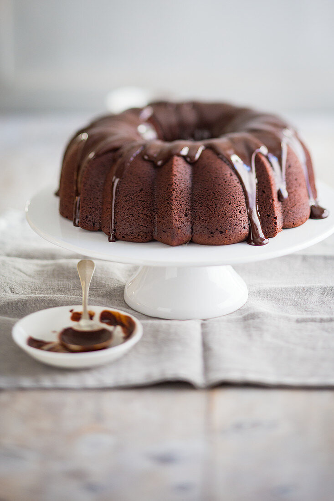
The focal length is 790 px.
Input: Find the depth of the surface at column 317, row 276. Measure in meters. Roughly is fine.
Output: roughly 0.87 meters
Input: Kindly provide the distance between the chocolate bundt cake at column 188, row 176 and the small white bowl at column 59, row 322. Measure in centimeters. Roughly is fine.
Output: roughly 19 centimeters
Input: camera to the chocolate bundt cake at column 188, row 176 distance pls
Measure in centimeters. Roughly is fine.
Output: roughly 75 centimeters
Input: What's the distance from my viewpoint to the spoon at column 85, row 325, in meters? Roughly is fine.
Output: roughly 0.70 meters
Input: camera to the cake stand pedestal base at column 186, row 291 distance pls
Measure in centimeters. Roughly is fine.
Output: roughly 77 centimeters
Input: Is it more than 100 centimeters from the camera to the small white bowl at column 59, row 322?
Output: no
